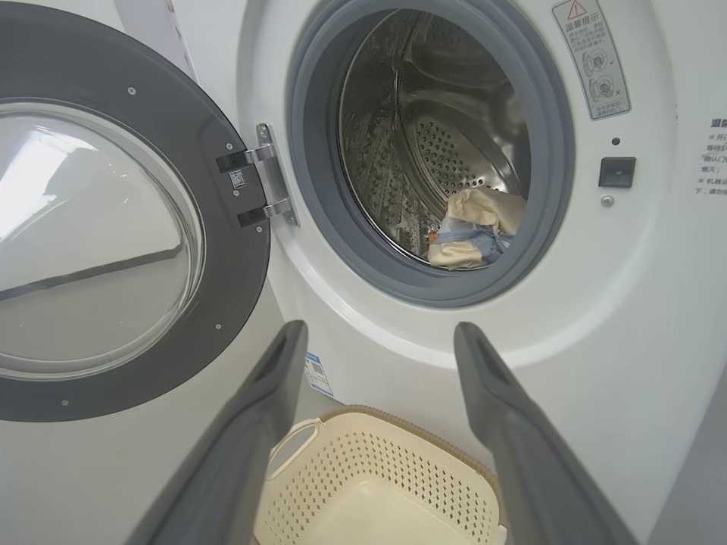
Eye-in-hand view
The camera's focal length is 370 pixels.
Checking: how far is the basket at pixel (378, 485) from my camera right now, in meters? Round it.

~0.53 meters

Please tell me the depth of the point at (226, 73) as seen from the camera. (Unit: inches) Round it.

~16 inches

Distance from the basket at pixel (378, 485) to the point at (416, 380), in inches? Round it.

~7 inches

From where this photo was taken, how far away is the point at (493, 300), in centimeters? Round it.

~37 centimeters

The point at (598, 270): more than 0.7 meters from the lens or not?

nope

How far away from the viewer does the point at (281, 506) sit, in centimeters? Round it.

~46 centimeters

